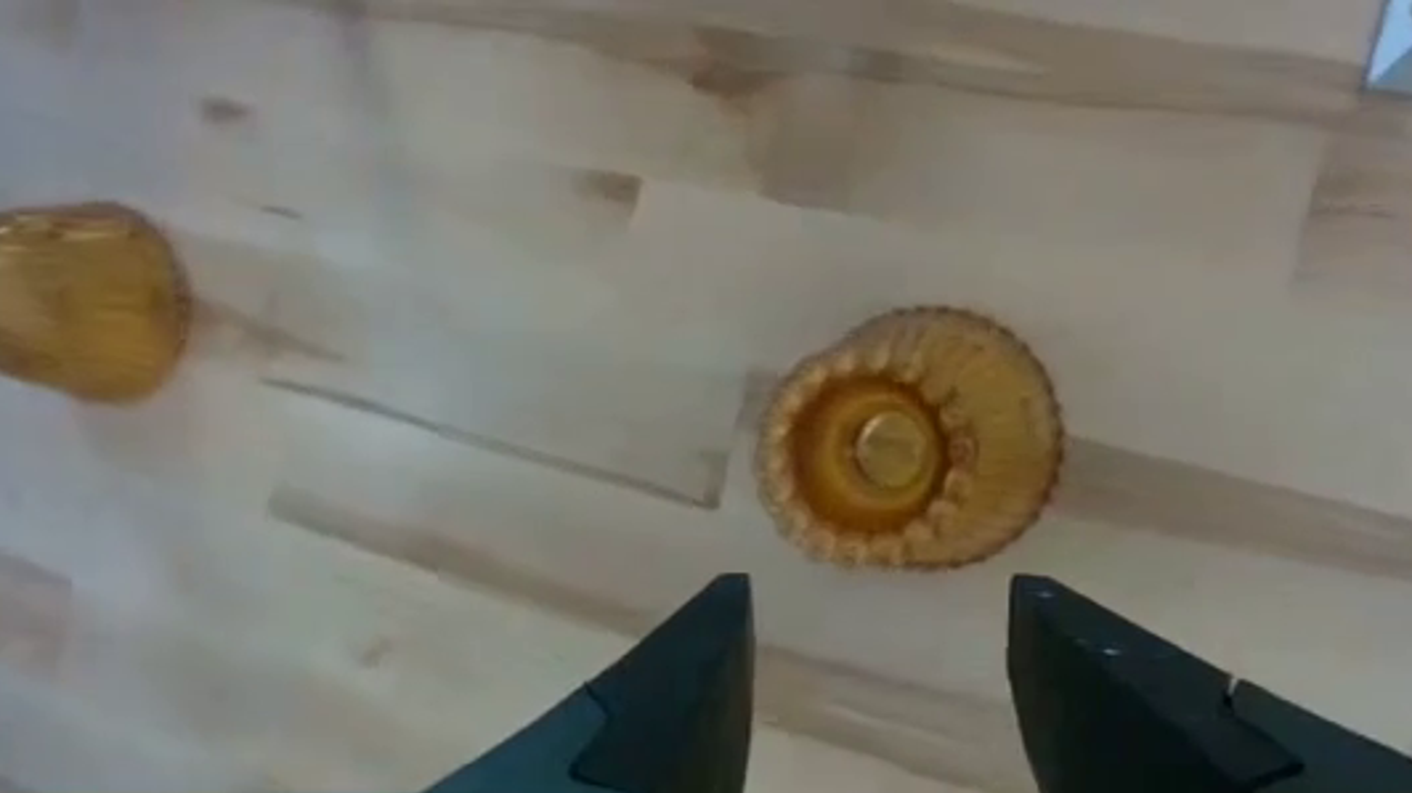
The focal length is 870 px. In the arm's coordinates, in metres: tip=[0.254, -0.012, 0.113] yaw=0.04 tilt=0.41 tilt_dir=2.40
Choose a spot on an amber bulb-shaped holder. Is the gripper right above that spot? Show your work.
Amber bulb-shaped holder: pixel (80, 303)
Spot straight below the gripper: (999, 512)
Error right in the image: about -0.286 m
Error up in the image: about 0.060 m
Image right, in the arm's axes = (cos(yaw), sin(yaw)) = (cos(0.04), sin(0.04)) = (0.999, 0.040)
Image up, in the arm's axes = (-sin(yaw), cos(yaw)) = (-0.040, 0.999)
Move = error right * image right + error up * image up = -0.286 * (0.999, 0.040) + 0.060 * (-0.040, 0.999) = (-0.288, 0.049) m
Target = tip + move = (0.254, -0.012) + (-0.288, 0.049) = (-0.034, 0.037) m
Distance to move = sqrt((-0.288)^2 + 0.049^2) = 0.292 m
Lined up (within 0.02 m)? 0.292 >= 0.02, so no
